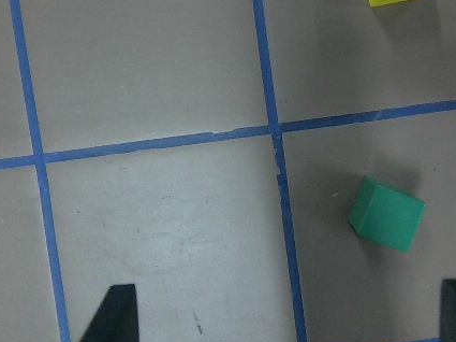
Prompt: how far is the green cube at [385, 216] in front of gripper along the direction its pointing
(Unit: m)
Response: 0.288 meters

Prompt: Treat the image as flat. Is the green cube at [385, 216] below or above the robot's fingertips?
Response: above

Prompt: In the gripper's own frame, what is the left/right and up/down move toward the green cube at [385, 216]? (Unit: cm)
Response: 11.2 centimeters to the right / 6.9 centimeters down

